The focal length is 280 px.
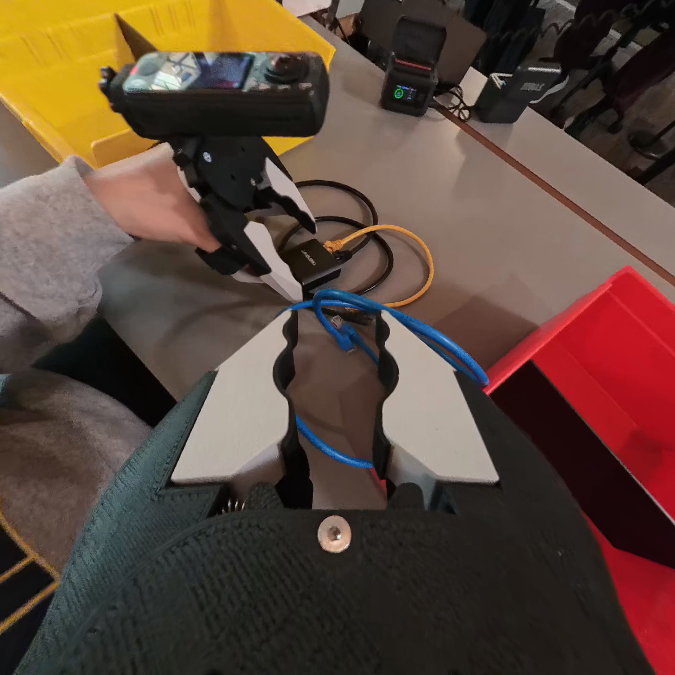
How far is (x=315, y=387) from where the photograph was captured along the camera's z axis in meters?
0.282

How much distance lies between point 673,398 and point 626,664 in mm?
377

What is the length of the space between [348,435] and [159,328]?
0.695 ft

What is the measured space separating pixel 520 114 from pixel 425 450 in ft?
2.138

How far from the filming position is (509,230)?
15.96 inches

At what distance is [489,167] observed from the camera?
0.450 metres

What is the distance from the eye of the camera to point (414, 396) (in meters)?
0.083

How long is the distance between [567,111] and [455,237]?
228.9 cm

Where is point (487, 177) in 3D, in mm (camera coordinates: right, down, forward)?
(233, -248, 440)

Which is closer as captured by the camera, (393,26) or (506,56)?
(393,26)

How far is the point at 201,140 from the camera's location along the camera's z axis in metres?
0.183

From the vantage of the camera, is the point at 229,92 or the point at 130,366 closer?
the point at 229,92

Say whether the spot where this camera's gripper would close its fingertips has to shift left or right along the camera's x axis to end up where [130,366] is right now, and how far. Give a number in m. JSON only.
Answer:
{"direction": "left", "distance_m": 0.228}

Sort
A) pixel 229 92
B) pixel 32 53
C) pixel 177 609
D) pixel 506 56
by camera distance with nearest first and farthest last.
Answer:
pixel 177 609 < pixel 229 92 < pixel 32 53 < pixel 506 56

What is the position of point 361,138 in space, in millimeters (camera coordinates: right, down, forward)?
(36, -301, 428)

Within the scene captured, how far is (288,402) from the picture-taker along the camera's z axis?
82mm

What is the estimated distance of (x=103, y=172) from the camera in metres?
0.193

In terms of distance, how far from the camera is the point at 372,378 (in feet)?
0.965

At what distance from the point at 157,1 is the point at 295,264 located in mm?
365

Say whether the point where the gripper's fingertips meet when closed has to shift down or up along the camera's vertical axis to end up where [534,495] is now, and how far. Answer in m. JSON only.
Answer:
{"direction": "down", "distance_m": 0.046}

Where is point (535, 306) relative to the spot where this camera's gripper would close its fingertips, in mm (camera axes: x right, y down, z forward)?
(254, -27, 210)

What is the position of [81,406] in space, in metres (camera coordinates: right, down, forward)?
(-0.246, 0.066, 0.272)

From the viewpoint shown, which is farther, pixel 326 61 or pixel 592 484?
pixel 326 61

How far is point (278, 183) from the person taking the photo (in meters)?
0.262

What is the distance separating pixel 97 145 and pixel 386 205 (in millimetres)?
305

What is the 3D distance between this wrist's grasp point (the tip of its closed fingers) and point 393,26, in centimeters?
70.9

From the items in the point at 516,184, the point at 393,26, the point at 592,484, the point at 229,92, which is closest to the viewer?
the point at 229,92
